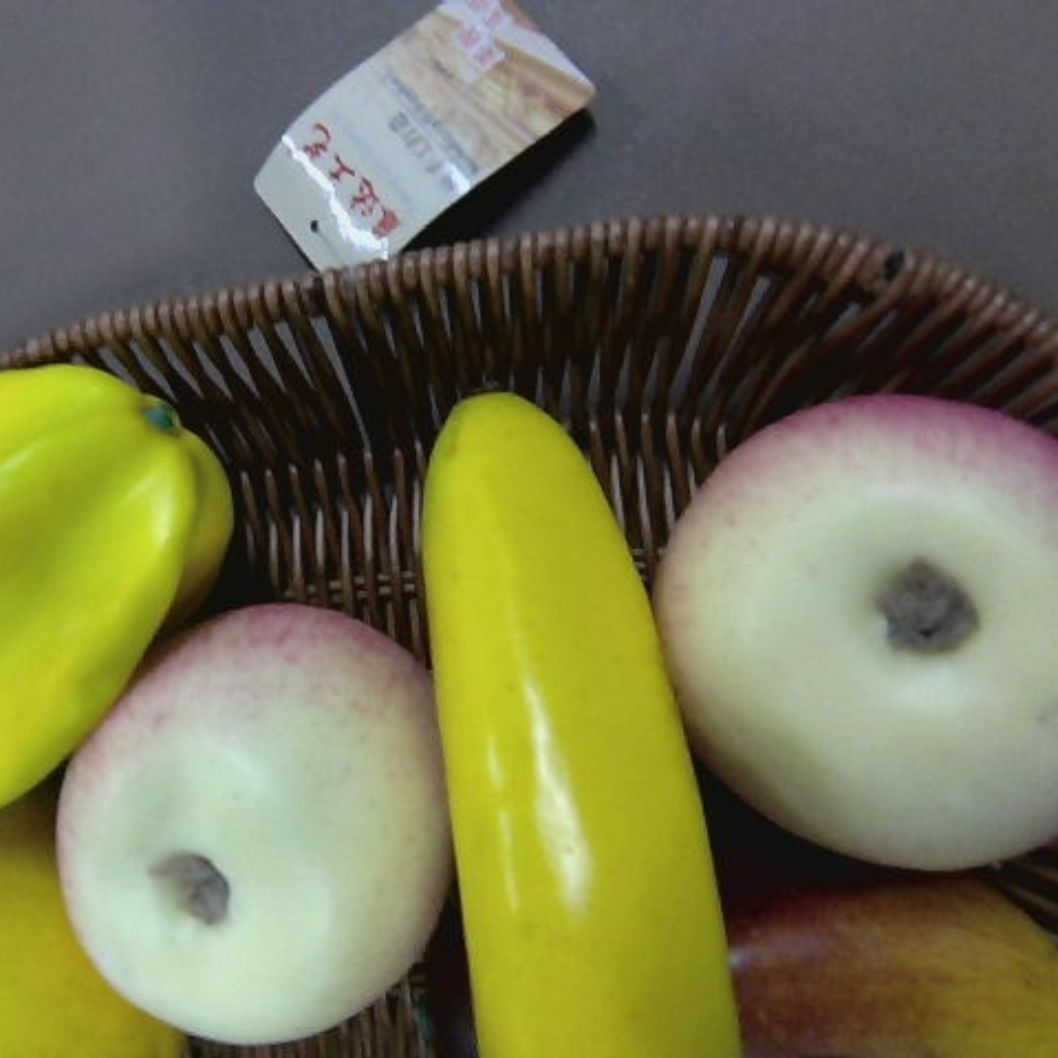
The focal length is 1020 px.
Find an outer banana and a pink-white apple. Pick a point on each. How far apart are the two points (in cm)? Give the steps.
Outer banana: pixel (594, 926), depth: about 14.5 cm
Pink-white apple: pixel (869, 589), depth: about 15.3 cm
Offset in the image plane: about 6.4 cm
Depth offset = 15.3 - 14.5 = 0.8 cm
Distance = sqrt(offset in the image plane^2 + depth offset^2) = sqrt(6.4^2 + 0.8^2) = 6.4 cm
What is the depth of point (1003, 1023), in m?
0.18
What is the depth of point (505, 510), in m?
0.17
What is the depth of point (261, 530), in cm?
24.2
